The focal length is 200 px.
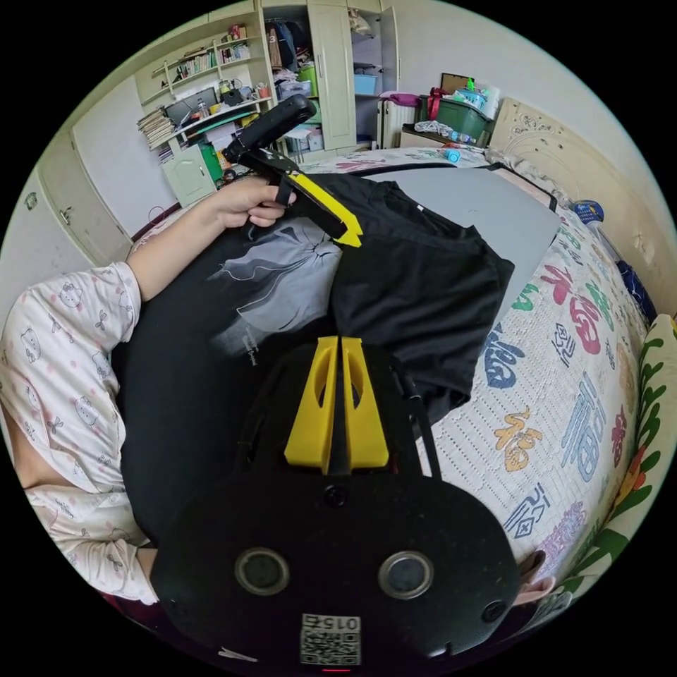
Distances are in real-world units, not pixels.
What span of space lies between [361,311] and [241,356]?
0.611 ft

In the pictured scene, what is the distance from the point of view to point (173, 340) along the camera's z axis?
29.7 centimetres

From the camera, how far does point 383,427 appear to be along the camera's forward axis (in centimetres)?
6.8

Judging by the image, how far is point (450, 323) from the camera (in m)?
0.259

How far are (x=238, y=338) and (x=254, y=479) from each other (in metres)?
0.273

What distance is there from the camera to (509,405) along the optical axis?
8.47 inches

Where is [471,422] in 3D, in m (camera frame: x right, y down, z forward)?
(0.182, 0.106, 0.218)

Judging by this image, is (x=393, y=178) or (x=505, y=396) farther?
(x=393, y=178)

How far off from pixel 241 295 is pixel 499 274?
479mm

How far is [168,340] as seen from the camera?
0.298 m

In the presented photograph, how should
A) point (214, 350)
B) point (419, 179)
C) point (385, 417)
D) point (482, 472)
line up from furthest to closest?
1. point (419, 179)
2. point (214, 350)
3. point (482, 472)
4. point (385, 417)

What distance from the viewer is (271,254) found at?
358mm

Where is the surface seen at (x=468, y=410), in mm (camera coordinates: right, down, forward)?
(180, 91, 225)

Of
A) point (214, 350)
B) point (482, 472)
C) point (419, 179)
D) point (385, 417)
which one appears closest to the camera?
point (385, 417)

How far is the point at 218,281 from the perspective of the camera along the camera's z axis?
34.5 centimetres

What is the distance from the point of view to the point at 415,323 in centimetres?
26.5

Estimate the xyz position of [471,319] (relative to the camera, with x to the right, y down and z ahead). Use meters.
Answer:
(0.204, -0.035, 0.256)

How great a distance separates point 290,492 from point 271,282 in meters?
0.332

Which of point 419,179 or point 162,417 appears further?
point 419,179

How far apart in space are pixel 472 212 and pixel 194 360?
77.1 centimetres

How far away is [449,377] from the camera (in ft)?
0.745

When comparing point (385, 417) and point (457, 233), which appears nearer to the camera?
point (385, 417)

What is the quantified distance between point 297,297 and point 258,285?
8.3 cm
